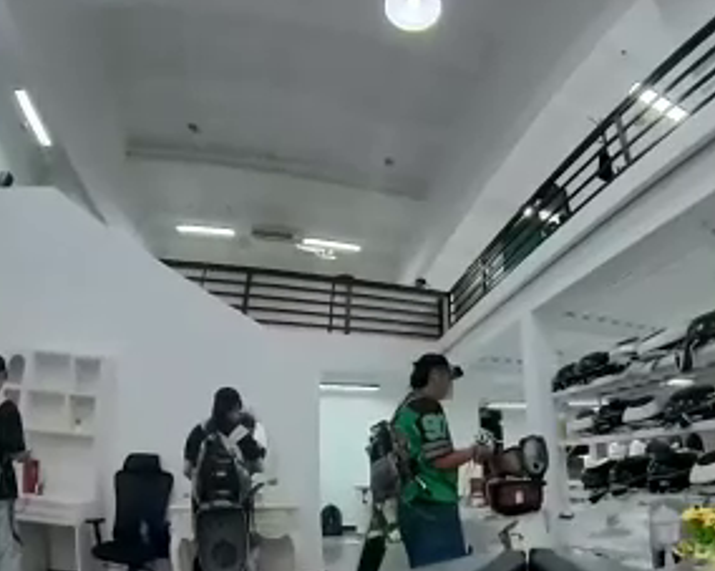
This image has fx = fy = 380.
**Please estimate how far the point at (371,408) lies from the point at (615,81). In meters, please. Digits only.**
5.750

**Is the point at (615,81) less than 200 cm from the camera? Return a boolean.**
False

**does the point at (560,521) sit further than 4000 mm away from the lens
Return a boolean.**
False

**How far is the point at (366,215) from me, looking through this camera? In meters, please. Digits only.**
7.903

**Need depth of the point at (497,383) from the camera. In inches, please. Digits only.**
262.1

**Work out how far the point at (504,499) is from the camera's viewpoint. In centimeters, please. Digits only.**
179.0

